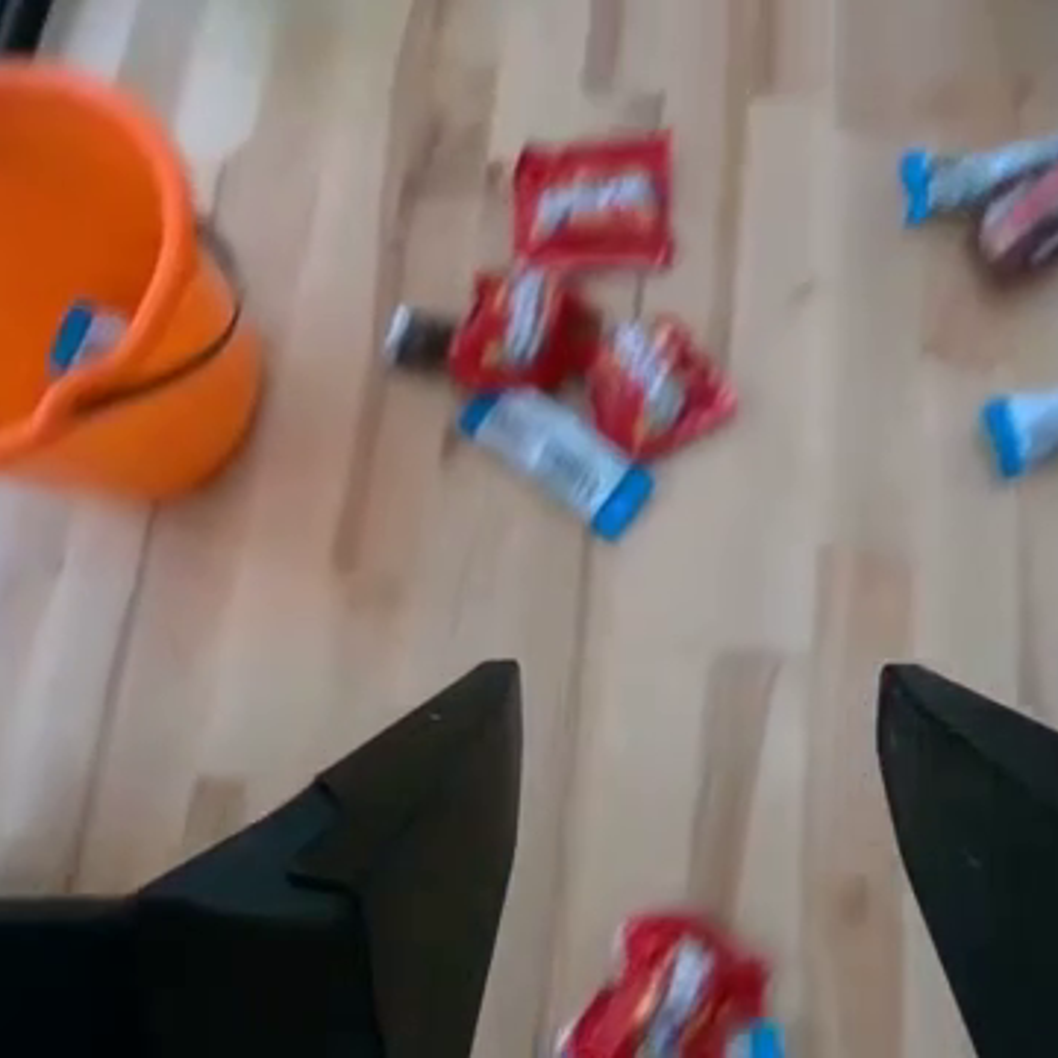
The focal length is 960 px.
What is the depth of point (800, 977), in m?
0.376
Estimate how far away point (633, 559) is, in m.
0.426
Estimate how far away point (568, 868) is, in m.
0.394
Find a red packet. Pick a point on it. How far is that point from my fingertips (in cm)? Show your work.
Where the fingertips would meet: pixel (705, 704), depth ≈ 11.0 cm
Red packet: pixel (592, 189), depth ≈ 47.1 cm
Forward = object depth - fingertip depth = 47.1 - 11.0 = 36.1 cm
Right of the fingertips ≈ -2.2 cm
Down from the fingertips ≈ -19.2 cm
Straight-line distance = sqrt(forward^2 + right^2 + down^2) = sqrt(36.1^2 + (-2.2)^2 + (-19.2)^2) = 40.9 cm
